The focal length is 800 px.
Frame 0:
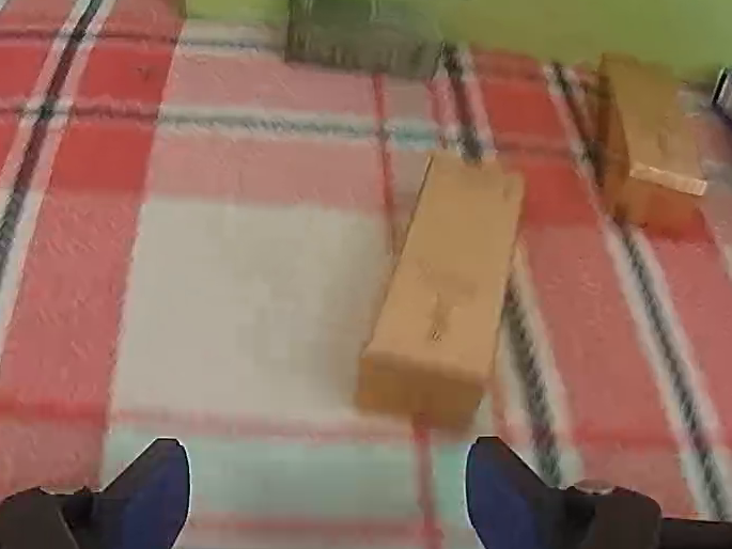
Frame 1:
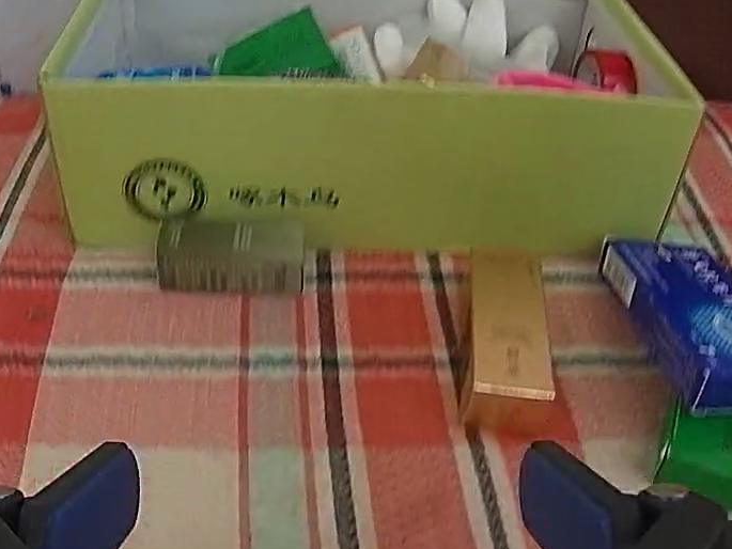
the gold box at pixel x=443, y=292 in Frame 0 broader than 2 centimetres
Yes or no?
Yes.
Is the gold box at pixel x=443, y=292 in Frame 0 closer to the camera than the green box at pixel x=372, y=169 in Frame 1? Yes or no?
Yes.
